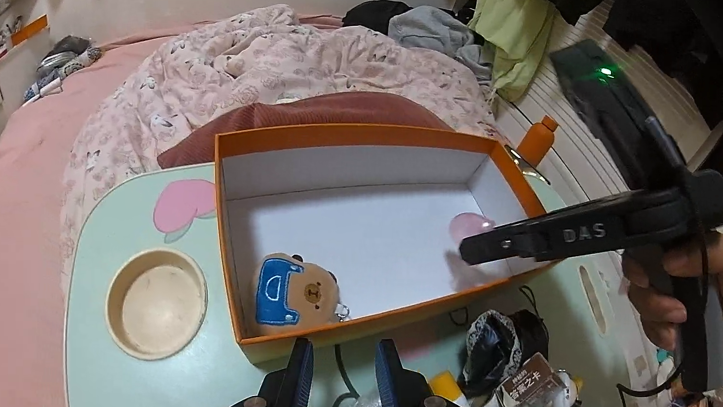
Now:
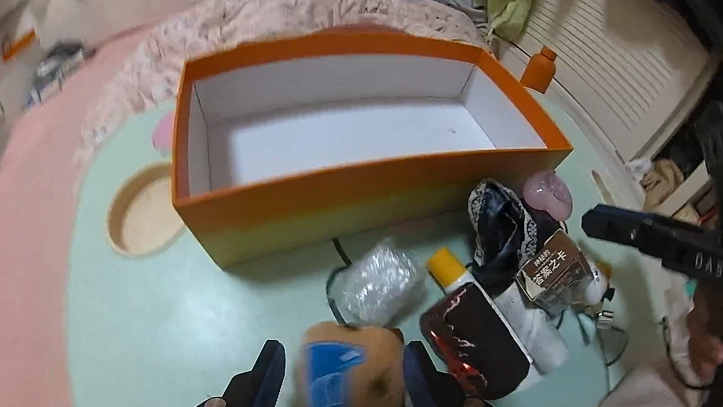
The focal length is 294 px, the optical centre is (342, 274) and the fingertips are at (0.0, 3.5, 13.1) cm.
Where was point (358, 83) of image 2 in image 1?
[375, 171]
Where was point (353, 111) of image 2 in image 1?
[370, 200]
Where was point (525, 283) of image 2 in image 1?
[503, 397]
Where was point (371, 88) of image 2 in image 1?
[387, 175]
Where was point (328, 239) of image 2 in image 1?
[332, 346]
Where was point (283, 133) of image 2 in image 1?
[303, 221]
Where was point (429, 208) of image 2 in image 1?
[432, 315]
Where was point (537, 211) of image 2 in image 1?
[525, 329]
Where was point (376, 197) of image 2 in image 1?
[390, 324]
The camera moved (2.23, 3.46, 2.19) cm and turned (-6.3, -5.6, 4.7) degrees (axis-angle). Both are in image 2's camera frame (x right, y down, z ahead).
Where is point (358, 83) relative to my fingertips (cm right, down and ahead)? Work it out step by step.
Same point in image 1: (375, 171)
Lens distortion: too large to triangulate
Estimated depth ≈ 21.2 cm
Right of the camera ≈ 1.4 cm
Down from the camera ≈ -16.2 cm
From the fingertips = (right, down, depth) − fingertips = (1.4, -16.2, 21.2) − (0.0, 3.5, 13.1) = (1.4, -19.7, 8.1) cm
Between the fingers? no
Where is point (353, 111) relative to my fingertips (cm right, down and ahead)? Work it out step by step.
Same point in image 1: (370, 200)
Lens distortion: too large to triangulate
Estimated depth ≈ 21.8 cm
Right of the camera ≈ 0.9 cm
Down from the camera ≈ -13.5 cm
From the fingertips = (right, down, depth) − fingertips = (0.9, -13.5, 21.8) − (0.0, 3.5, 13.1) = (0.9, -17.0, 8.7) cm
Between the fingers? no
